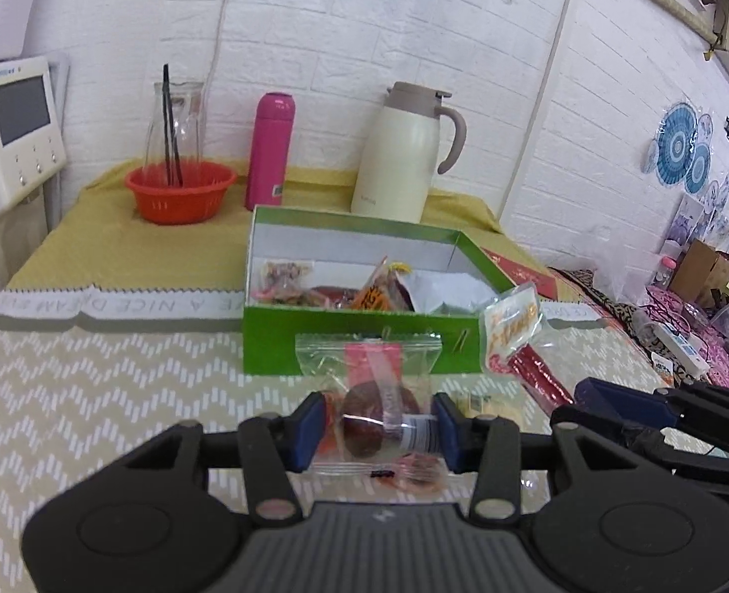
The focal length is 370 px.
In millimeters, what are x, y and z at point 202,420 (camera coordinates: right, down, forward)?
(-117, 87, 241)

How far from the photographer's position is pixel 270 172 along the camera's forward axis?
566 millimetres

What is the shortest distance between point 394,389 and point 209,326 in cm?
23.7

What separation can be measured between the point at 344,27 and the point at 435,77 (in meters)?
0.20

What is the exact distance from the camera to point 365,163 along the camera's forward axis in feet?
2.03

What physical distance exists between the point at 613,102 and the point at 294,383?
3.324 ft

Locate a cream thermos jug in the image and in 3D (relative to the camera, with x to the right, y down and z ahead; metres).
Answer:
(406, 157), at (0.067, -0.229, 0.583)

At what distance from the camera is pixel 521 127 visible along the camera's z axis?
2.367ft

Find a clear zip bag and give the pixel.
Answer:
(376, 378)

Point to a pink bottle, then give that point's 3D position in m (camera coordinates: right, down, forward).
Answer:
(270, 152), at (-0.149, -0.227, 0.548)

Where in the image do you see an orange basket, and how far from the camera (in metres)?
(180, 189), 0.443 metres

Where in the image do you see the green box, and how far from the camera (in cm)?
(355, 322), 28.1 cm

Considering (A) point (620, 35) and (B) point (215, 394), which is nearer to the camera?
(B) point (215, 394)

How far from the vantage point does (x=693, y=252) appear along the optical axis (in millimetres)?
1069

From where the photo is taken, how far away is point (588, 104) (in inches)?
28.15

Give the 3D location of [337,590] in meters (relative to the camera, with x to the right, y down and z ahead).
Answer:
(-0.004, 0.040, 0.039)

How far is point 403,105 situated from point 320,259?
0.30 meters

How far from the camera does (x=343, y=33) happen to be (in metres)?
0.54

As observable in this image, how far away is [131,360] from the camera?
0.27 m

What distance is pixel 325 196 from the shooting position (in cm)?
68.8

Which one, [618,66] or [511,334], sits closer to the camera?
[511,334]
